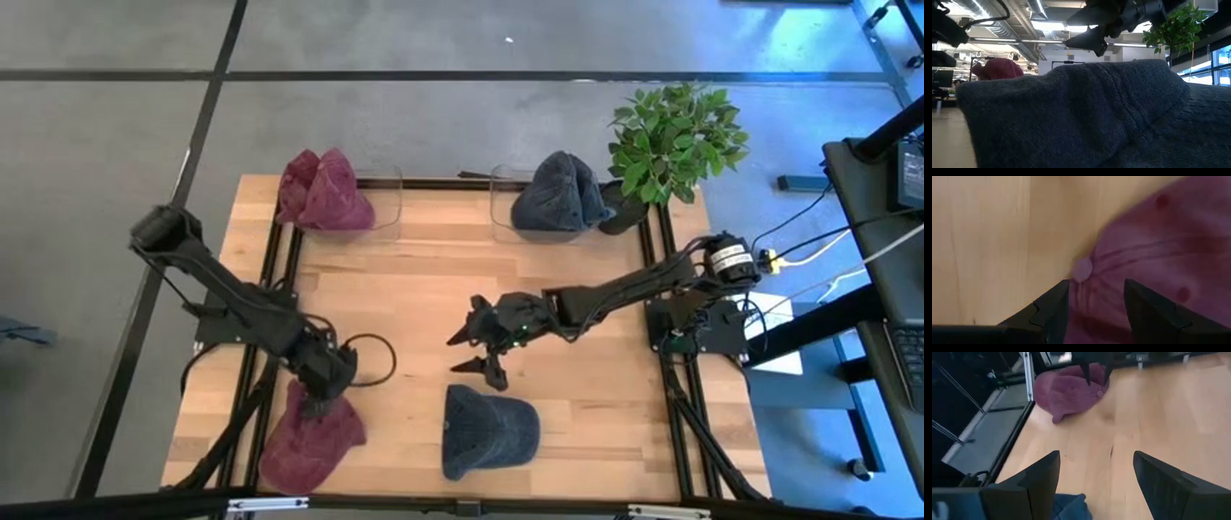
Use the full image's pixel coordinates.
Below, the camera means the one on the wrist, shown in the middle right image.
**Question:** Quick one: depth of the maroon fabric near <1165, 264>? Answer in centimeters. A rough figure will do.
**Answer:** 14 centimeters

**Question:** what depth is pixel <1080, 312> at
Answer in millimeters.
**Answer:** 139 millimeters

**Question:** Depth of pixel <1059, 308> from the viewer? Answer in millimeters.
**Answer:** 81 millimeters

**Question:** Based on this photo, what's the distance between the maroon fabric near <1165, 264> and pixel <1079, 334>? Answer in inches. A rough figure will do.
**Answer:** 3 inches

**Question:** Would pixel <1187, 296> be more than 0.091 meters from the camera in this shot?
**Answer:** Yes

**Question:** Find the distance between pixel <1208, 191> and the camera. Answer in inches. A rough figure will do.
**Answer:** 5 inches

